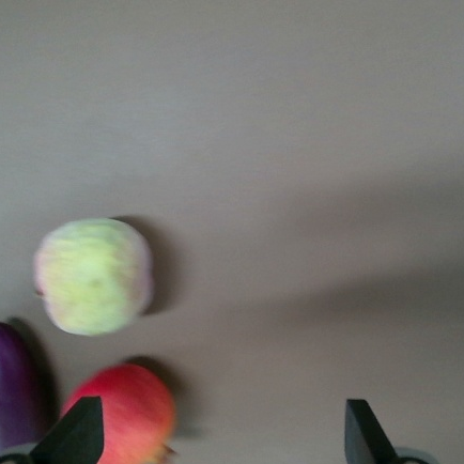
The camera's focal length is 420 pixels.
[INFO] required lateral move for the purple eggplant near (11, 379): Left.
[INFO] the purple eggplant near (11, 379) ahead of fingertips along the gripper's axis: 15.6 centimeters.
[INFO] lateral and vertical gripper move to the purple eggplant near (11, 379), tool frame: Left 18.0 centimeters, down 5.4 centimeters.
